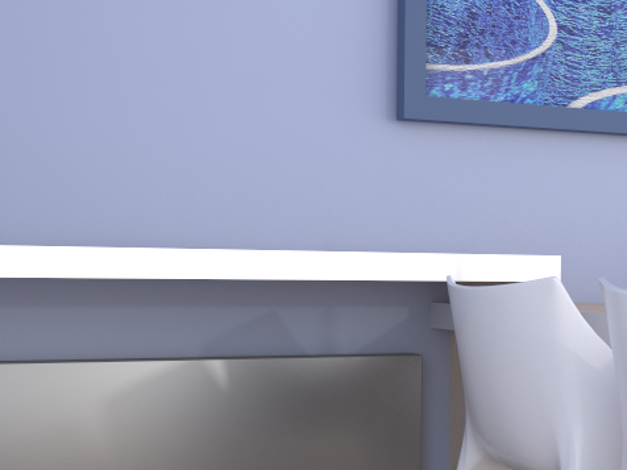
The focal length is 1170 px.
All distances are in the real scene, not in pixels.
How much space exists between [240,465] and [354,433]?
0.30 metres

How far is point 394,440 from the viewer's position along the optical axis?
116 inches

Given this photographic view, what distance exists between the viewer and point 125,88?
283 cm

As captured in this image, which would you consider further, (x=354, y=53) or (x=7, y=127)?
(x=354, y=53)

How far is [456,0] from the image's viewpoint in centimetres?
306

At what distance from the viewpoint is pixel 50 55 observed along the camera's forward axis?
2.78 metres

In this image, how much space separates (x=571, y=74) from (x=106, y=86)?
1.25 meters

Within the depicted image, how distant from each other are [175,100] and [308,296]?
59 centimetres

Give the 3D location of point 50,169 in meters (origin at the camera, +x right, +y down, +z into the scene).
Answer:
(-0.61, -0.15, 2.77)

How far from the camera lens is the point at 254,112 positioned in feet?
9.64

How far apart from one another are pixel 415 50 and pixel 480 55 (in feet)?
0.62

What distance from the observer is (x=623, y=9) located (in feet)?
10.6

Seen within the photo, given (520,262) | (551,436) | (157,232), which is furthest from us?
(157,232)

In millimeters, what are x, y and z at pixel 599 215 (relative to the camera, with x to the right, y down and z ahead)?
(812, -56, 3269)

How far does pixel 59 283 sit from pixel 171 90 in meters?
0.54

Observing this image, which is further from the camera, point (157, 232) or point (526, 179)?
point (526, 179)

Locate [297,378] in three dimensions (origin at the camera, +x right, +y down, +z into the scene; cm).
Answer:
(-4, 35, 287)

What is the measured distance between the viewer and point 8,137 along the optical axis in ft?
8.99

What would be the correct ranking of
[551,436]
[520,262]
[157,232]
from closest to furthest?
[551,436]
[520,262]
[157,232]

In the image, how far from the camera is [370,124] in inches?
120

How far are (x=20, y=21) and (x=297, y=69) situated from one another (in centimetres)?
67

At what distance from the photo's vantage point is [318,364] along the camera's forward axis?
289cm

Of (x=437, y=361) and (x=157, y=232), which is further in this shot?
(x=437, y=361)
